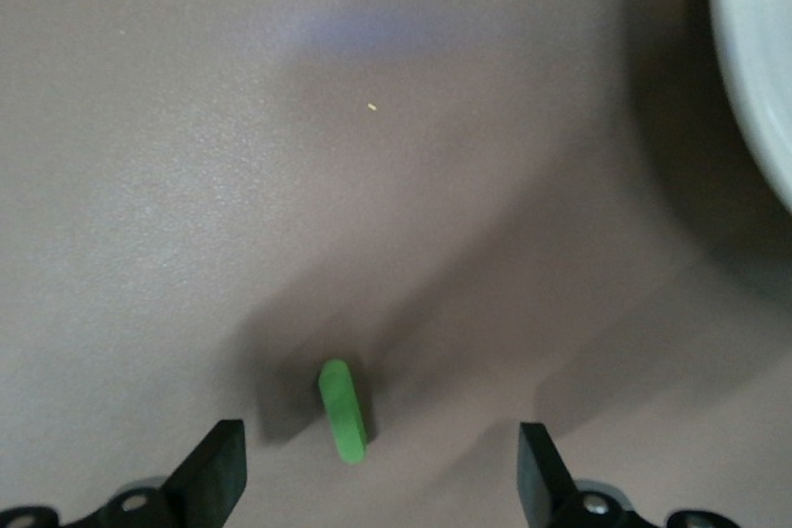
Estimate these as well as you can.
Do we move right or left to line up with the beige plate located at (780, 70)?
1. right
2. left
1.
